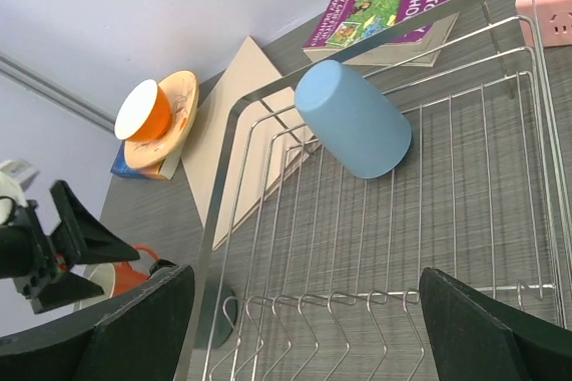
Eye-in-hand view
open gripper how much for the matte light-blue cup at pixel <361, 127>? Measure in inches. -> 2.7
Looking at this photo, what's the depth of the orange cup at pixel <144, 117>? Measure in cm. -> 64.0
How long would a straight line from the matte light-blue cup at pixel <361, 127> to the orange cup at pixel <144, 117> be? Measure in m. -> 0.448
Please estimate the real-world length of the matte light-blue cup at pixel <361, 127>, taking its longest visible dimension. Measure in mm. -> 119
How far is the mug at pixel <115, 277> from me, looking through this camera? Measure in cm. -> 48.8
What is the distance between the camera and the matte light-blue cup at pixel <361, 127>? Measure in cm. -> 33.9
